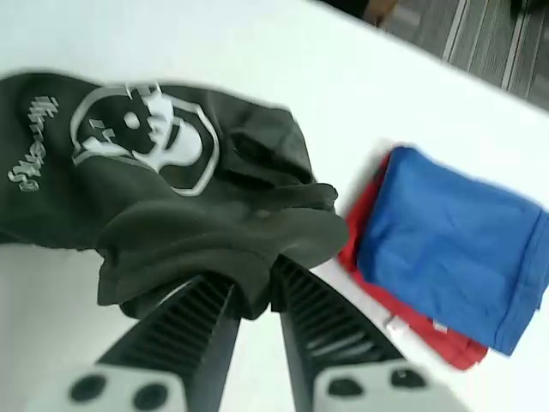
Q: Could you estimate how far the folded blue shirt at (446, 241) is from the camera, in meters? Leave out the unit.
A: 0.328
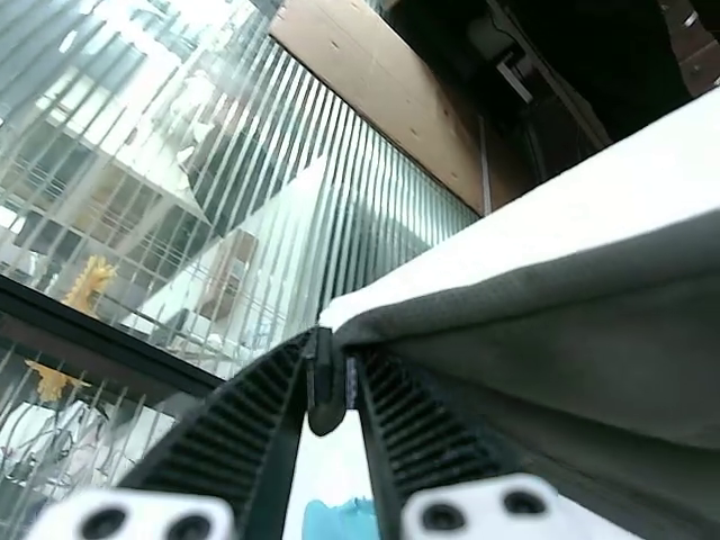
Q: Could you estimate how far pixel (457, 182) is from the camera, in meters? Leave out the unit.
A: 1.458
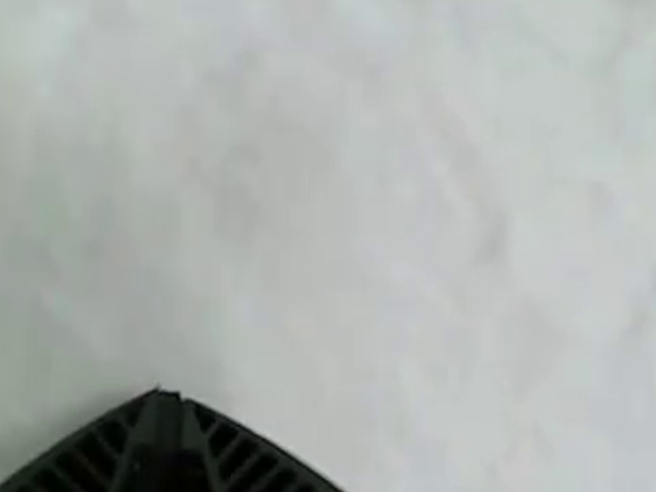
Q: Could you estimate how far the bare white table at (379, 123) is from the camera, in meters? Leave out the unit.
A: 0.123
